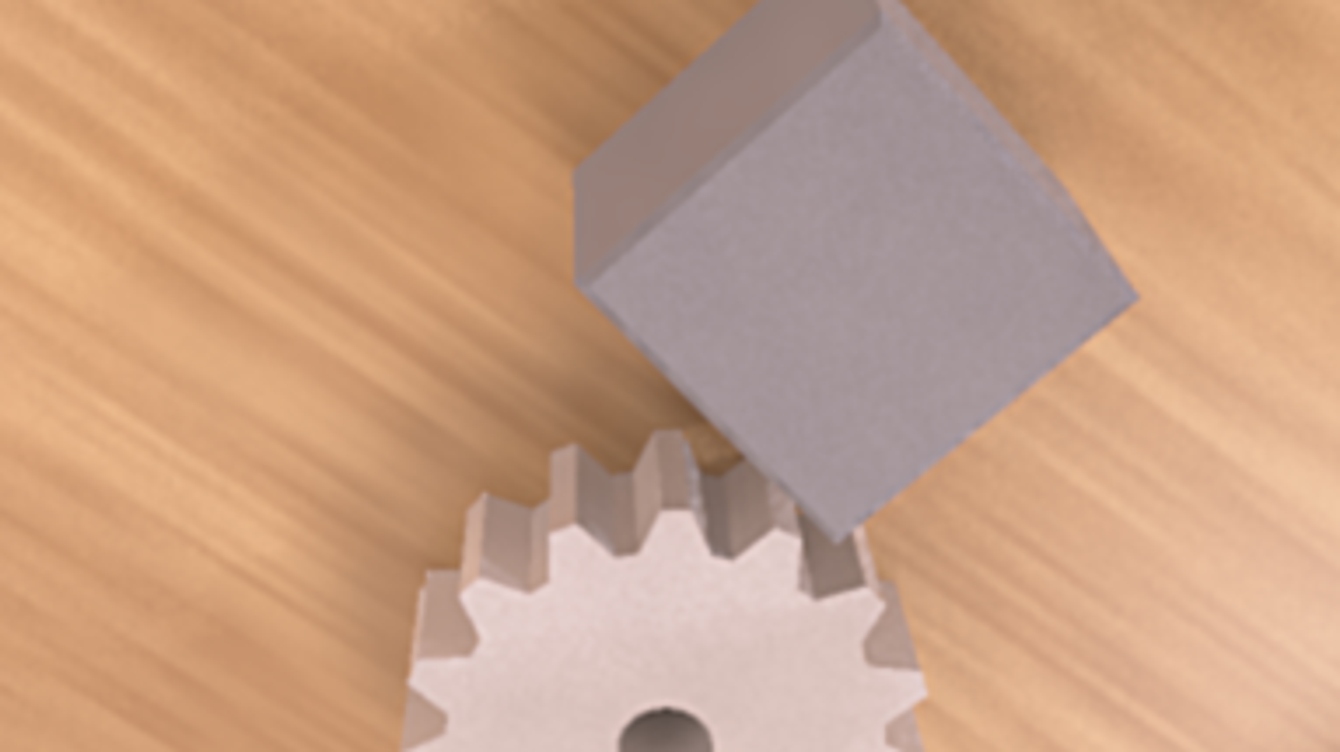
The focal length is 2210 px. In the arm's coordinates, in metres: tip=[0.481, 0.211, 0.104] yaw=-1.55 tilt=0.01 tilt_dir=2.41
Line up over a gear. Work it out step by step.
Gear: at (631, 638)
Going straight down, the gripper lands at: (700, 445)
Gap right in the picture ≈ -0.005 m
Gap up in the picture ≈ -0.009 m
Picture right, in the arm's axes = (cos(yaw), sin(yaw)) = (cos(-1.55), sin(-1.55)) = (0.021, -1.000)
Picture up, in the arm's axes = (-sin(yaw), cos(yaw)) = (1.000, 0.021)
Move = gap right × picture right + gap up × picture up = -0.005 × (0.021, -1.000) + (-0.009) × (1.000, 0.021) = (-0.009, 0.005) m
New position = tip + move = (0.481, 0.211) + (-0.009, 0.005) = (0.472, 0.216) m
Distance to move = √((-0.009)² + 0.005²) = 0.010 m
Lined up before the move (within 0.02 m)? 0.010 < 0.02, so yes
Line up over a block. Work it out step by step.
Block: at (837, 243)
Going straight down, the gripper lands at: (700, 445)
Gap right in the picture ≈ 0.008 m
Gap up in the picture ≈ 0.025 m
Picture right, in the arm's axes = (cos(yaw), sin(yaw)) = (cos(-1.55), sin(-1.55)) = (0.021, -1.000)
Picture up, in the arm's axes = (-sin(yaw), cos(yaw)) = (1.000, 0.021)
Move = gap right × picture right + gap up × picture up = 0.008 × (0.021, -1.000) + 0.025 × (1.000, 0.021) = (0.025, -0.007) m
New position = tip + move = (0.481, 0.211) + (0.025, -0.007) = (0.506, 0.204) m
Distance to move = √(0.025² + (-0.007)²) = 0.026 m
Lined up before the move (within 0.02 m)? 0.026 ≥ 0.02, so no
